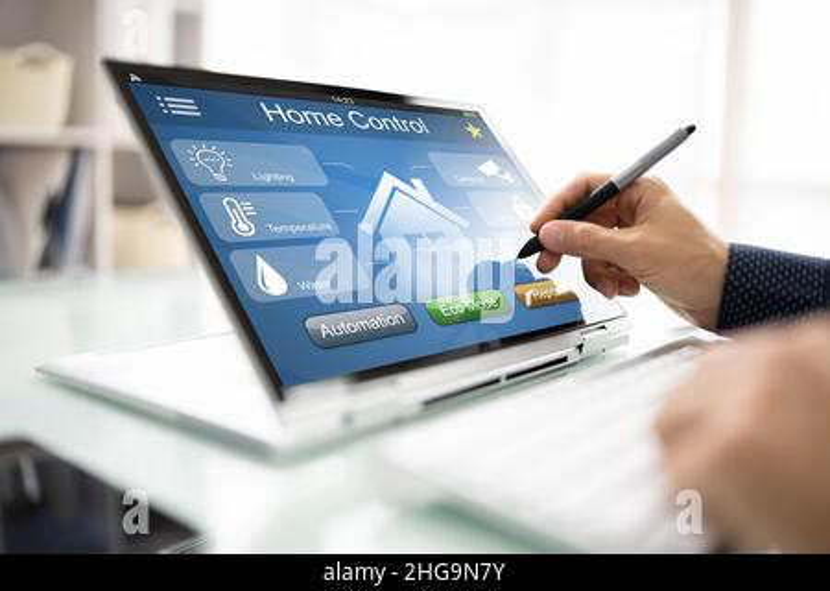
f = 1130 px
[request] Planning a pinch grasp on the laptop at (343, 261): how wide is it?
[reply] Roughly 271 mm
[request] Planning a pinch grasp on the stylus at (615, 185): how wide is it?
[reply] Roughly 10 mm
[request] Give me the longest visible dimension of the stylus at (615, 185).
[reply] Roughly 140 mm
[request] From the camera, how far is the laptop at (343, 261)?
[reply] Roughly 600 mm
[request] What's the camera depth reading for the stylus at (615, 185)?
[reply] Roughly 719 mm
